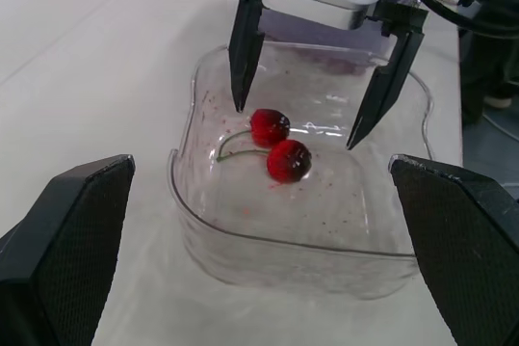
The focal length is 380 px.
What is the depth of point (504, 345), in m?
0.062
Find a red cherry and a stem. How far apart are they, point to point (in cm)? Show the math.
Red cherry: pixel (288, 162), depth: about 26.5 cm
Stem: pixel (243, 152), depth: about 29.0 cm
Difference in the image plane: about 3.1 cm
Depth difference = 29.0 - 26.5 = 2.5 cm
Straight-line distance = sqrt(difference in the image plane^2 + depth difference^2) = sqrt(3.1^2 + 2.5^2) = 4.0 cm
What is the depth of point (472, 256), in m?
0.069
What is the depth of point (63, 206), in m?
0.066
